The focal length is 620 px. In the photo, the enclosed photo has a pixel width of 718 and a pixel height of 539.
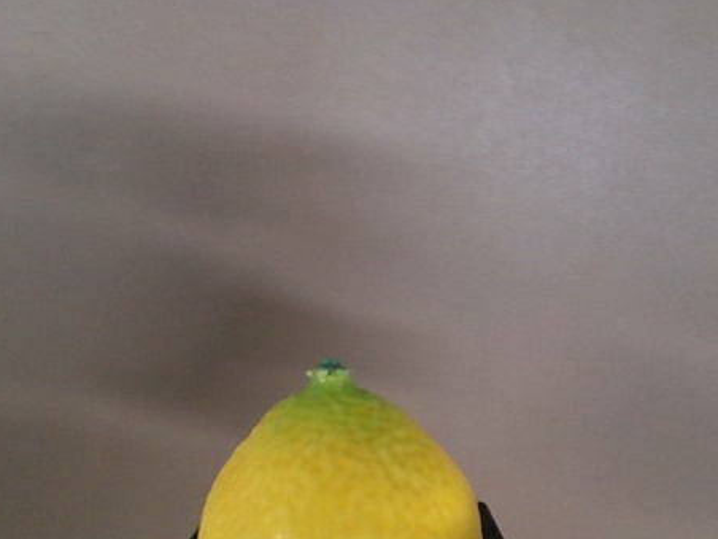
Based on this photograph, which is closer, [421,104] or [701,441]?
[421,104]

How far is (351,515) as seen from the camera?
0.100 meters

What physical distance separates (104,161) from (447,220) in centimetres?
16.1

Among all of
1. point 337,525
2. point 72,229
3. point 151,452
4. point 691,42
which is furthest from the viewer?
point 151,452

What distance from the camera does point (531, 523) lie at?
1.043 feet

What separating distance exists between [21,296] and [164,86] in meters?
0.124

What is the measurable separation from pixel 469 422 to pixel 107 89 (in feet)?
0.764

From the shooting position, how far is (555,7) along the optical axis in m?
0.269

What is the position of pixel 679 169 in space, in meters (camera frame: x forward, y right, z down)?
(0.280, 0.149, -0.047)

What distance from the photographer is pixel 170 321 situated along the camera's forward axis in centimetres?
30.5

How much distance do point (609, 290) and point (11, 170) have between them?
0.287 meters

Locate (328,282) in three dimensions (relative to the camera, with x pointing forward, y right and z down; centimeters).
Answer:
(29.8, -1.4, 0.6)

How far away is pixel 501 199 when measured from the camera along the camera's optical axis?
28.6 cm

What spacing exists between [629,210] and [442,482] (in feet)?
0.706

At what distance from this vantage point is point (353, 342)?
30.3 centimetres

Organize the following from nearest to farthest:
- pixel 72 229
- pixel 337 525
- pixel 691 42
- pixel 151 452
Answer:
pixel 337 525
pixel 691 42
pixel 72 229
pixel 151 452

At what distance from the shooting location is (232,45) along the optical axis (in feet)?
0.916

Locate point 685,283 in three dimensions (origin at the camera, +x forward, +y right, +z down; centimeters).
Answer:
(29.0, 15.9, 0.7)

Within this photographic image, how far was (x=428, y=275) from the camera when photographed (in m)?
0.295

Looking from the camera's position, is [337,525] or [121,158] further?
[121,158]

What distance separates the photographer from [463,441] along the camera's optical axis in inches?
12.22

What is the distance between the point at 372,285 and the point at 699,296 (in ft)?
0.526

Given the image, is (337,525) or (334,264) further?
(334,264)
